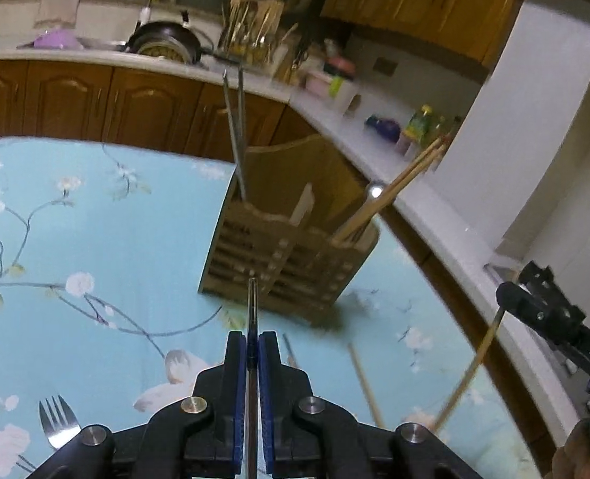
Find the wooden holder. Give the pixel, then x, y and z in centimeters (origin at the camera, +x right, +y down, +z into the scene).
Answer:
(280, 261), at (-1.4, 2.1, 31.4)

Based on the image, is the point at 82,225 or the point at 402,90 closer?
the point at 82,225

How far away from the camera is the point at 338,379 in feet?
1.050

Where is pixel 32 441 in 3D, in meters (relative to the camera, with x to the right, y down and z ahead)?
(-0.182, 0.142, 0.141)

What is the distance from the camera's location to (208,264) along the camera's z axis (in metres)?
0.317

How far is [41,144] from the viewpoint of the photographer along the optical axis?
412mm

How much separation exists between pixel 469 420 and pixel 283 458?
0.418 meters

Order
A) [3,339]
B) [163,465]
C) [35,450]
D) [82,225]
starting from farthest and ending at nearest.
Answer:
[82,225] > [3,339] > [35,450] > [163,465]

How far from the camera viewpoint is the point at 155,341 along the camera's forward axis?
0.866 ft

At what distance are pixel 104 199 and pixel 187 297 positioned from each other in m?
0.192

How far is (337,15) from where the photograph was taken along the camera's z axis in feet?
4.802

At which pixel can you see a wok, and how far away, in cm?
(167, 38), 102.8 cm

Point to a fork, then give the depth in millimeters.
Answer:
[59,421], 164 millimeters

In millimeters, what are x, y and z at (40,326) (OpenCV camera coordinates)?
(-219, 74, 213)

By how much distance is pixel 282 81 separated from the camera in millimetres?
1590

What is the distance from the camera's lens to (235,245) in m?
0.303

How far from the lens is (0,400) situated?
0.146m

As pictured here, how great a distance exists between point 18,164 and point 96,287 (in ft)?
0.931

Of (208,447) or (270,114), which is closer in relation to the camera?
(208,447)

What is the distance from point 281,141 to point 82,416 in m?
1.257

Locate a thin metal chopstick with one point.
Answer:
[252, 304]

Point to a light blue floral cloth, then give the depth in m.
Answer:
(35,240), 0.277 m
